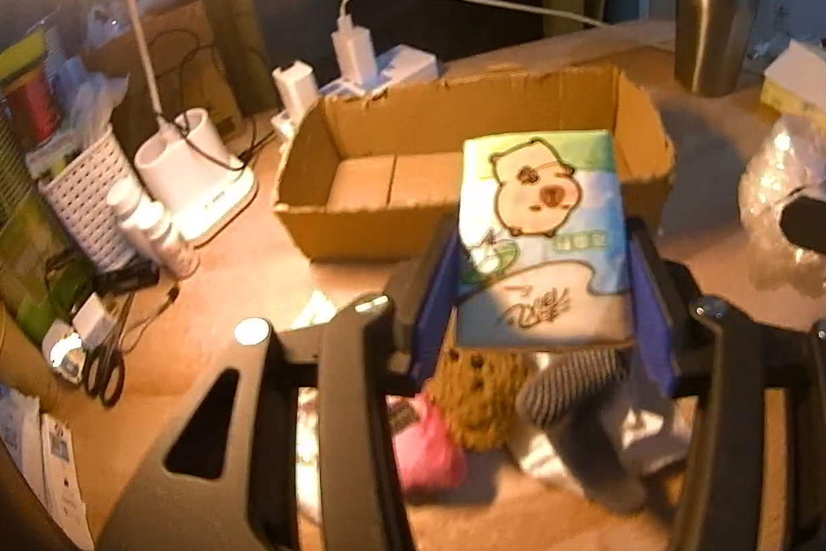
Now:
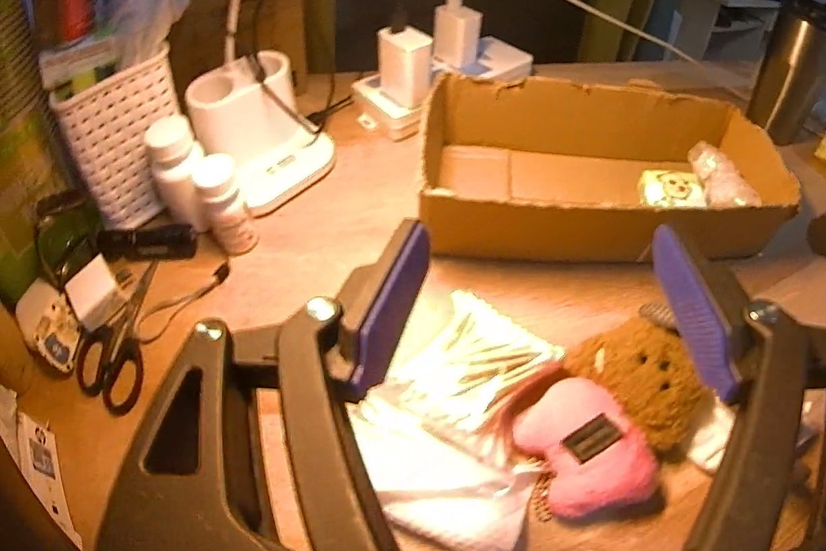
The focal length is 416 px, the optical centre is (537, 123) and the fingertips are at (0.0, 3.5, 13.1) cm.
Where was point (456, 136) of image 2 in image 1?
[347, 151]
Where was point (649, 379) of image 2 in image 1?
[461, 377]
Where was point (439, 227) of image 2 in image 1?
[313, 239]
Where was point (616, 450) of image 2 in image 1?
[413, 440]
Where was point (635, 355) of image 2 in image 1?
[447, 352]
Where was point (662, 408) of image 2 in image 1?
[476, 408]
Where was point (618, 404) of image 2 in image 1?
[426, 401]
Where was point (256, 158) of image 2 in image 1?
[194, 199]
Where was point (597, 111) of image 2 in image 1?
[465, 104]
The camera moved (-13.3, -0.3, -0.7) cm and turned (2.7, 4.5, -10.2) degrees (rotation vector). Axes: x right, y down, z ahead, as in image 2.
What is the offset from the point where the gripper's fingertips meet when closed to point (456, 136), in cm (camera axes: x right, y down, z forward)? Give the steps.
Match in image 1: (347, 151)
Lens distortion: too large to triangulate
Depth by eye ≈ 33.7 cm
Right of the camera = (x − centre x) × depth ÷ focal length = (456 − 537) × 33.7 ÷ 416 = -6.6 cm
Down from the camera = (y − centre y) × depth ÷ focal length = (136 − 123) × 33.7 ÷ 416 = 1.1 cm
Offset = (right, down, depth) − fingertips = (-6.6, 1.1, 33.7) − (0.0, 3.5, 13.1) = (-6.6, -2.4, 20.6) cm
Between the fingers? no
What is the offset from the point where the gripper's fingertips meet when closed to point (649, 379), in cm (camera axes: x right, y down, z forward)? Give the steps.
Match in image 1: (461, 377)
Lens distortion: too large to triangulate
Depth by eye ≈ 16.9 cm
Right of the camera ≈ 5.4 cm
Down from the camera ≈ 12.4 cm
Offset = (right, down, depth) − fingertips = (5.4, 12.4, 16.9) − (0.0, 3.5, 13.1) = (5.4, 8.9, 3.8) cm
Between the fingers? no
